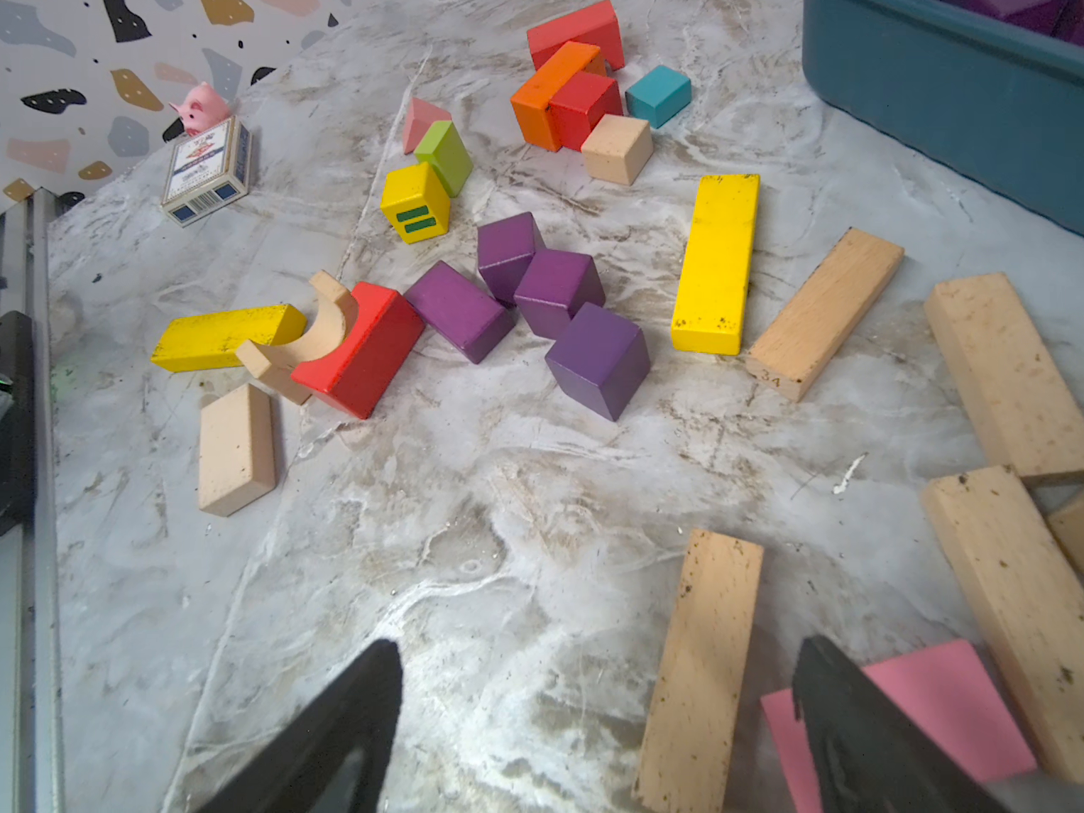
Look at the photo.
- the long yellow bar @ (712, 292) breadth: 29 mm
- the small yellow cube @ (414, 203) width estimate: 38 mm
